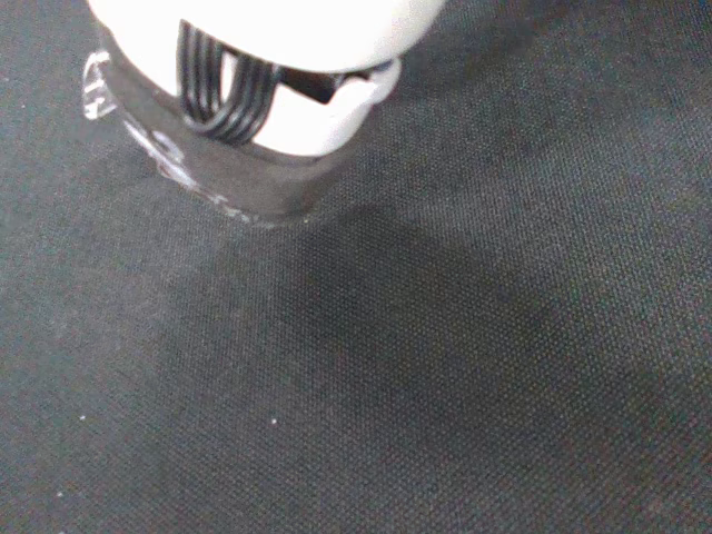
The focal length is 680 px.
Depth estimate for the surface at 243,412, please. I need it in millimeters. 117 mm
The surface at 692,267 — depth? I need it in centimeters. 10.9 cm
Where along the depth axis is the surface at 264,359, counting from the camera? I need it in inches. 4.8 in
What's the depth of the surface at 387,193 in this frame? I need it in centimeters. 13.2 cm
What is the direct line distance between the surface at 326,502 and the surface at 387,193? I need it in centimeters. 5.9 cm
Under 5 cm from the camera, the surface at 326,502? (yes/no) No
